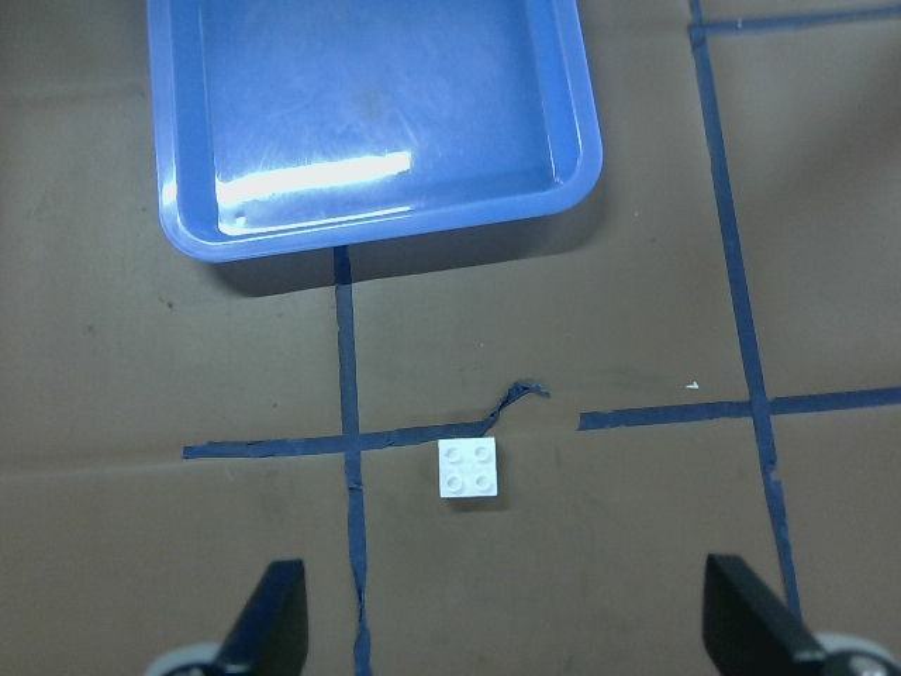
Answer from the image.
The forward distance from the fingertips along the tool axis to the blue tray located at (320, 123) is 28 centimeters.
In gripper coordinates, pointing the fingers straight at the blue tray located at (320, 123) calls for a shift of 10 centimeters to the left and 17 centimeters up.
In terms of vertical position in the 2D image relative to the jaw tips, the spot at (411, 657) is further down.
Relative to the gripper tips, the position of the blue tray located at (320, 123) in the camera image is higher.
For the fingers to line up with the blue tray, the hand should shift 10 centimeters to the left.
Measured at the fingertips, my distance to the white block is 20 centimeters.
